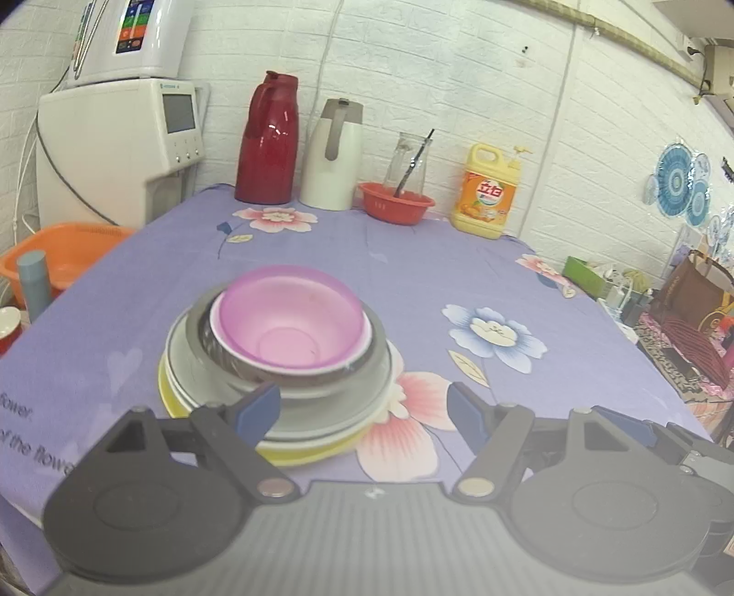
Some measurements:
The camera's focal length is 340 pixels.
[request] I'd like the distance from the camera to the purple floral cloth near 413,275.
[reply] Approx. 521 mm
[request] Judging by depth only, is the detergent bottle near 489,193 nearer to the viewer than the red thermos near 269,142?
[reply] No
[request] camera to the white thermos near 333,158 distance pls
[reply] Approx. 668 mm
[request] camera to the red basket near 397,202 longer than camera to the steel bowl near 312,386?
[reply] Yes
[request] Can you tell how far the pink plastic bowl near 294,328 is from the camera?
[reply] Approx. 250 mm
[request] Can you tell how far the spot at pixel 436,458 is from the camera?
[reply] Approx. 237 mm
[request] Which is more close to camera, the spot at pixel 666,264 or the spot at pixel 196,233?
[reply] The spot at pixel 196,233
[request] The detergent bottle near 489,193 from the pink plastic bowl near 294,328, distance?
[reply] Approx. 716 mm
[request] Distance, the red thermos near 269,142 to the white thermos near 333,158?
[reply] Approx. 148 mm
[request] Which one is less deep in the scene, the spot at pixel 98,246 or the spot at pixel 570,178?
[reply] The spot at pixel 98,246
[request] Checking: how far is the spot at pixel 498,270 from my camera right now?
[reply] Approx. 643 mm
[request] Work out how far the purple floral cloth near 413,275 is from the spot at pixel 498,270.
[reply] Approx. 220 mm
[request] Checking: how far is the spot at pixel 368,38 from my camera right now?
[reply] Approx. 676 mm
